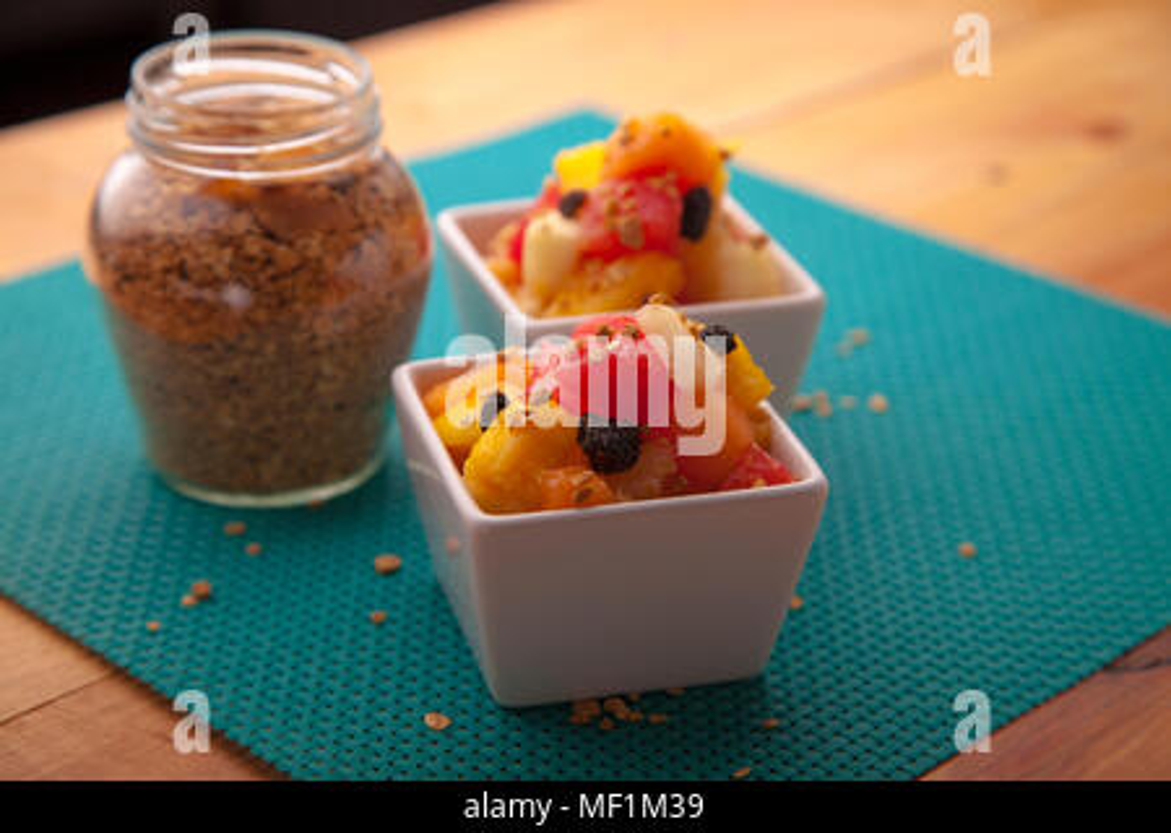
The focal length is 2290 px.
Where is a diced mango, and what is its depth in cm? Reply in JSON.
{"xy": [664, 152], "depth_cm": 53.2}
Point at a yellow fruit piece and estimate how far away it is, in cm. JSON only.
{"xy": [618, 285], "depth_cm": 52.8}
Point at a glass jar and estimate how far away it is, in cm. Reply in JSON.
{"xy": [258, 266], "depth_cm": 51.3}
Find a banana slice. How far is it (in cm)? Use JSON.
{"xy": [550, 253], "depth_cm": 53.6}
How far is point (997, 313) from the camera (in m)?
0.631
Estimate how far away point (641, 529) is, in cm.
45.8
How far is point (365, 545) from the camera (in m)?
0.530
